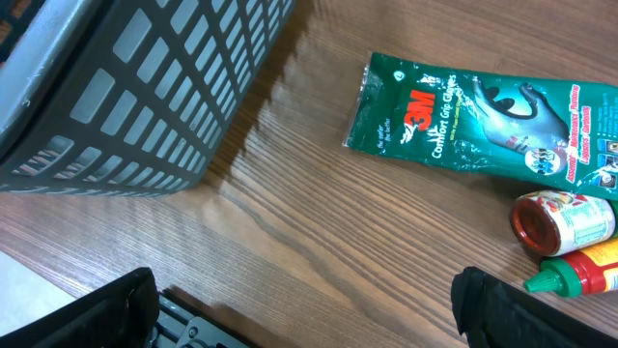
Q1. Within 5 centimetres, is the end effector aimed at the grey slatted basket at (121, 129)?
[A] No
[B] Yes
A1. [A]

Q2. how much further forward from fingertips to the green packet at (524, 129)
[A] 10 centimetres
[B] 26 centimetres
[C] 16 centimetres
[D] 6 centimetres
A2. [B]

Q3. hmm, the small jar... left of my hand or right?
[A] left
[B] right
A3. [B]

Q4. Measured only along the gripper's pointing direction, how far away from the fingertips is the small jar?
[A] 18 centimetres
[B] 30 centimetres
[C] 11 centimetres
A4. [A]

Q5. How far to the side of the end effector does the green packet lie?
[A] right: 24 centimetres
[B] left: 24 centimetres
A5. [A]

Q6. Can you tell how far the grey slatted basket is from the camera?
[A] 38 centimetres
[B] 9 centimetres
[C] 18 centimetres
A6. [C]

